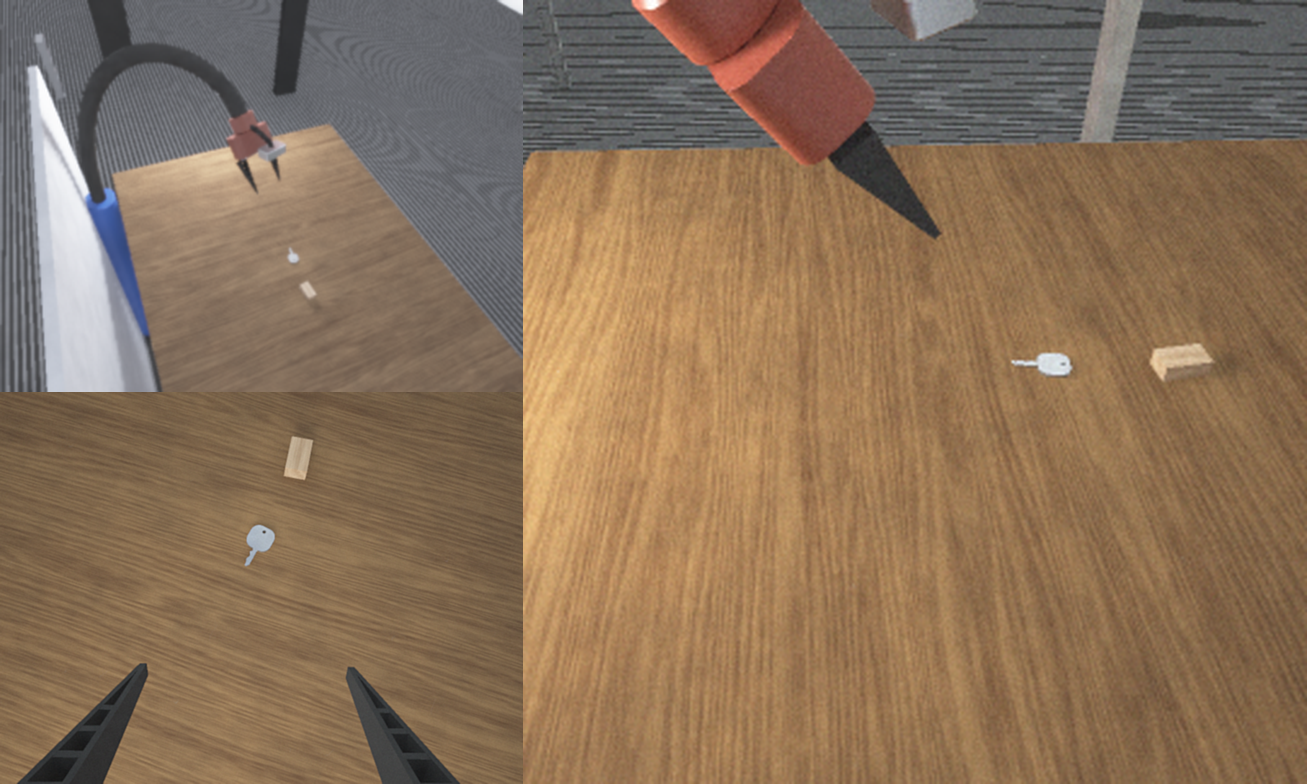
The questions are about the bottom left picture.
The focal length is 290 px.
Operator: Should the hand be moved left or right to match up with the block at pixel (x=298, y=457)?
Robot: Right.
Operator: Which way is the key at pixel (x=259, y=541) from the fingertips, left or right, and how far?
Robot: 0.008 m right.
Operator: Is the gripper going to be short of the key at pixel (x=259, y=541) even after moving 0.3 m in the direction it points? (Y/N)
Robot: N.
Operator: what is distance of the block at pixel (x=298, y=457) to the camera
Robot: 0.328 m.
